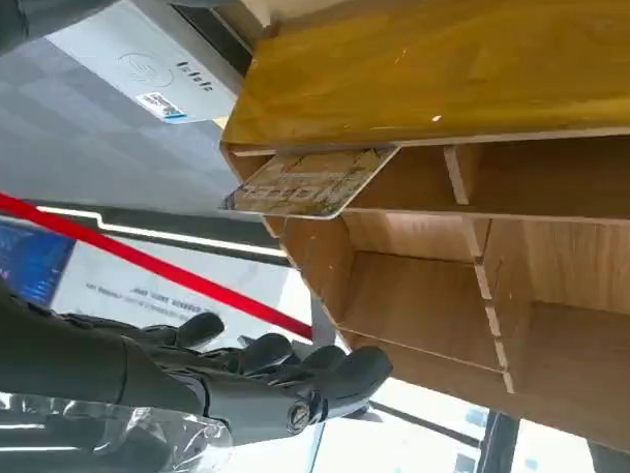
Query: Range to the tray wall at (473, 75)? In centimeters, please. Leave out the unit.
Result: 13.7
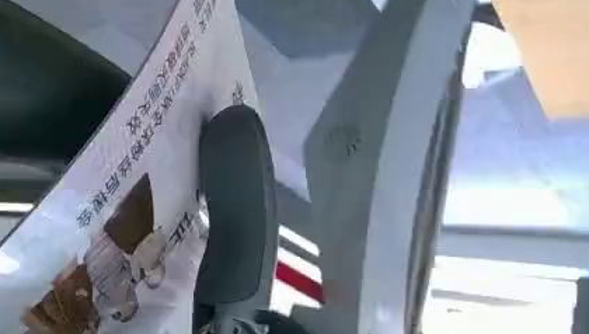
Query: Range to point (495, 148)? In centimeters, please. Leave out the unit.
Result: 244.1
